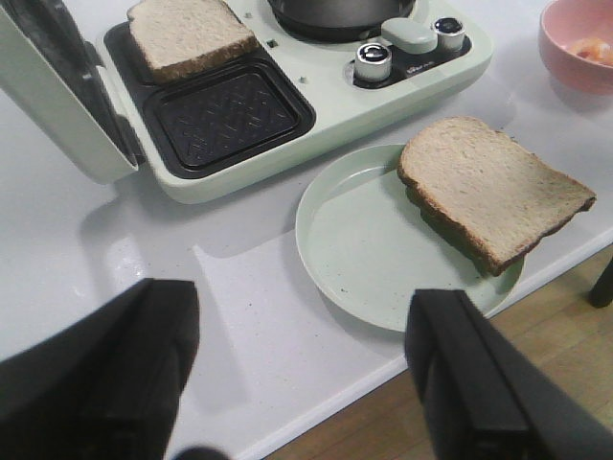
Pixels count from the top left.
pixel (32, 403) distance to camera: 65 mm
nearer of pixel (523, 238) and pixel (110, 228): pixel (523, 238)
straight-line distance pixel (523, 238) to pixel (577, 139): 172 mm
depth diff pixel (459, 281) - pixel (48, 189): -79 mm
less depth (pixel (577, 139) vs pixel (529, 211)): pixel (529, 211)
